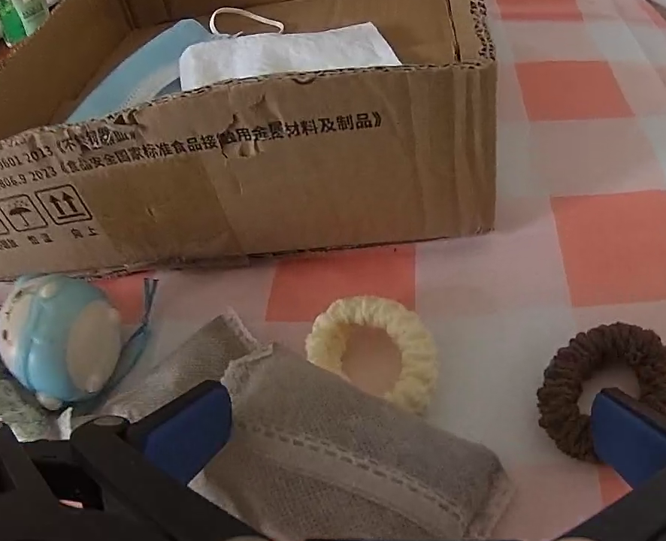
Q1. Is point column 166, row 504 less than 11 centimetres out from the lens?
A1. yes

Q2. Estimate how far point column 379, row 390 lies from point column 166, row 504 in the physical scene. Roughly is fine. Say it as you would aloud.
A2. twelve centimetres

Q3. Judge whether point column 107, row 72 lies more than 50 centimetres away from the camera.
A3. no

Q4. What's the range from the camera to point column 284, row 186? Roughly is fine. Say it as you would aloud.
A4. nineteen centimetres

Q5. 32 centimetres: is point column 379, row 390 farther than that from the camera?
A5. no

Q6. Of point column 445, row 507 and point column 195, row 43, which sits deeper in the scene?
A6. point column 195, row 43

Q7. Estimate how far from the lens point column 71, row 228 is. Roughly is fine. Say it as you would aloud.
A7. twenty-two centimetres

